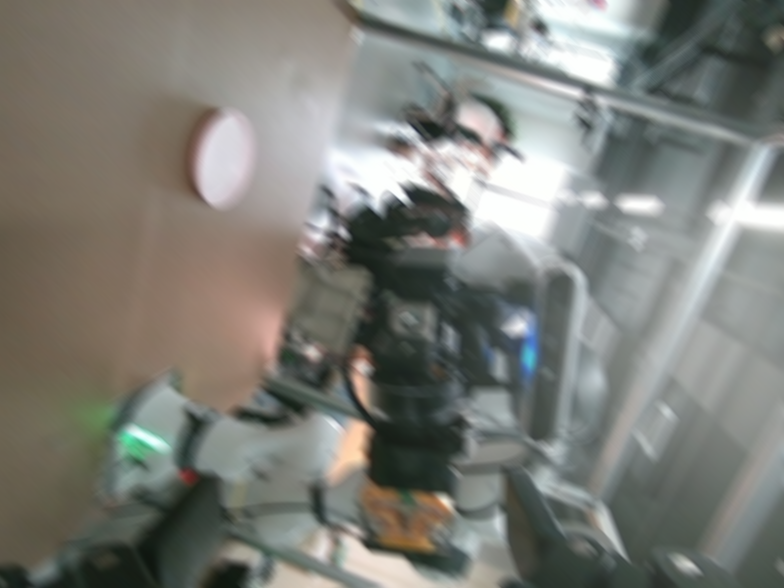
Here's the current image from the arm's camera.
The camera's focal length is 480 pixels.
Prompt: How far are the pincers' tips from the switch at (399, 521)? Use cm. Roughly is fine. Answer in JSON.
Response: {"answer_cm": 20}

